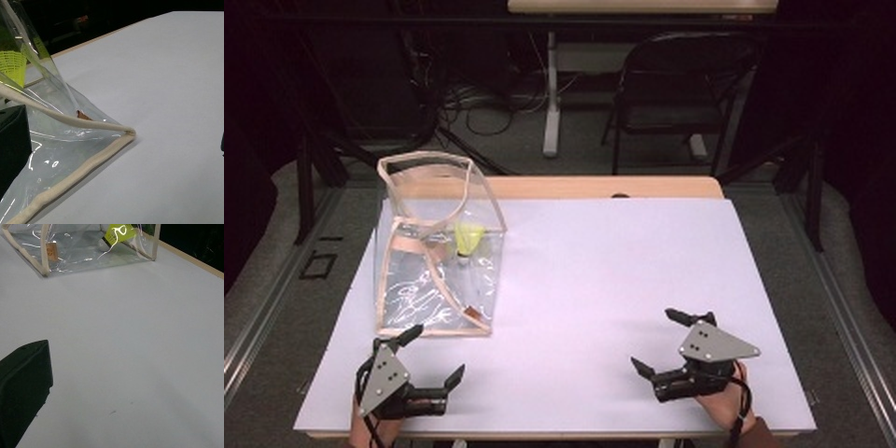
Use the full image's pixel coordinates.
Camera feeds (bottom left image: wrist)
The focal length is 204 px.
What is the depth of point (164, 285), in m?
0.368
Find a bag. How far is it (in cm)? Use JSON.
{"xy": [72, 247], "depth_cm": 42.1}
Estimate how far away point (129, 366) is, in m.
0.215
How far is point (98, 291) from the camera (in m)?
0.315
